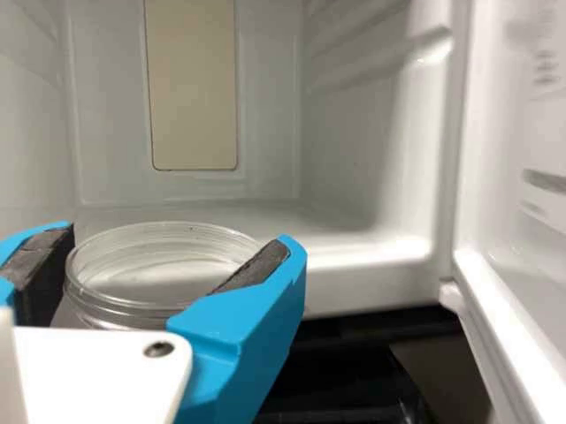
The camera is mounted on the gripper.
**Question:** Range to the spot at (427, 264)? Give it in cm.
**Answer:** 24.3 cm

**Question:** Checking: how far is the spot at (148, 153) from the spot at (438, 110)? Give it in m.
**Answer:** 0.323 m

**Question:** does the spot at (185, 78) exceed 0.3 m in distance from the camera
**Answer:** yes

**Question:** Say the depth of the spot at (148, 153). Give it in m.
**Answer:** 0.452 m

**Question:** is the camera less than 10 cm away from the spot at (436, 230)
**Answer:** no

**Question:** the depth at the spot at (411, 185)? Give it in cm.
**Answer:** 27.0 cm

